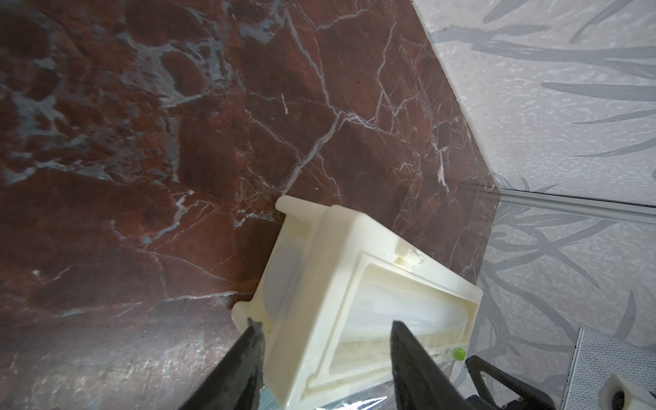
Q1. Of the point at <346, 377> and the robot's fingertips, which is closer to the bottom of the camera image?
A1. The point at <346, 377> is closer to the bottom edge than the robot's fingertips.

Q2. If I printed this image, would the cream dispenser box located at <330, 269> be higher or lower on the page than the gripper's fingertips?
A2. The cream dispenser box located at <330, 269> is higher in the image.

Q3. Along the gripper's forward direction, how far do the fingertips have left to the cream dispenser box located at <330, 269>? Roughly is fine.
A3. Something like 2 cm.

